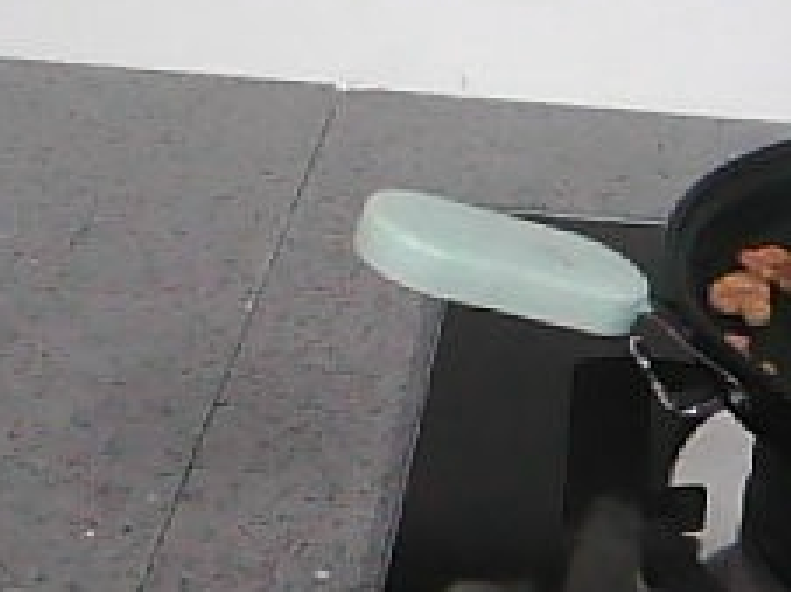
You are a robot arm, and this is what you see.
(1) Determine the length of the pale-green handle near (453,250).
A: 3.2 cm
B: 6.4 cm
Solution: B
(2) The pale-green handle near (453,250) is how far from the camera?
A: 11.4 cm
B: 34.3 cm
C: 19.8 cm
D: 59.5 cm
Solution: B
